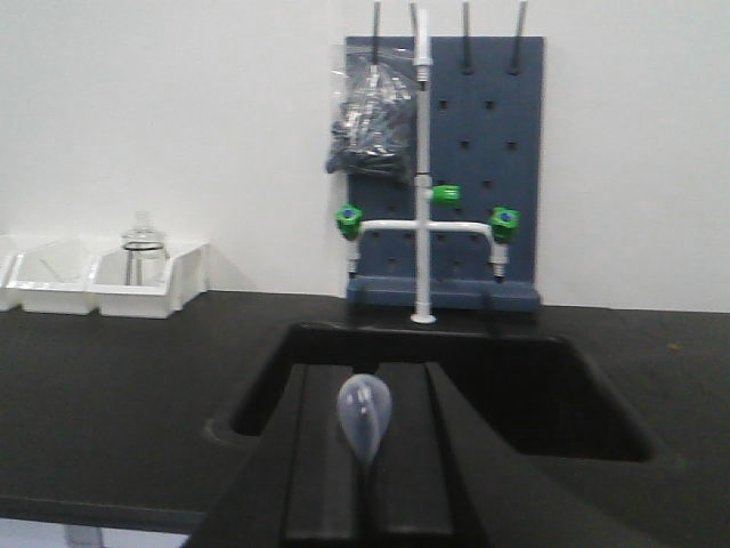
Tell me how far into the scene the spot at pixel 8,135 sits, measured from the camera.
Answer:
Looks like 1265 mm.
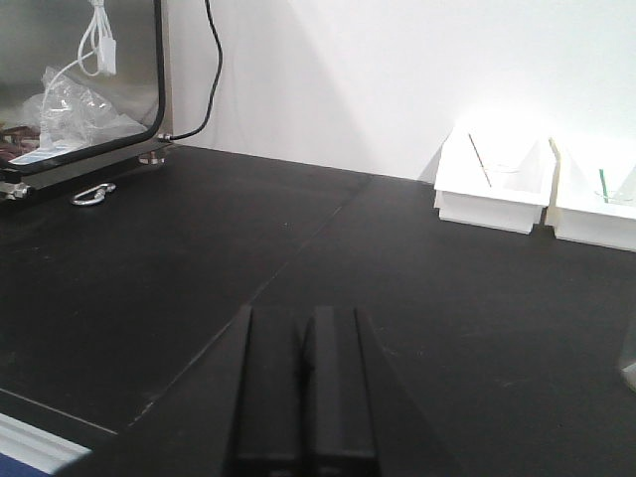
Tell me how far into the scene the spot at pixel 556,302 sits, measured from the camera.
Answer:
Looks like 542 mm.
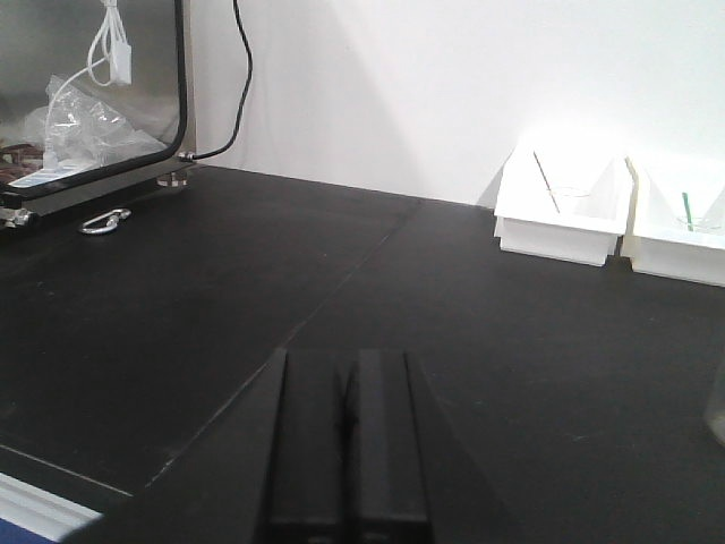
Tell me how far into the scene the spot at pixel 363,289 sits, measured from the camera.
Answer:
Looks like 630 mm.
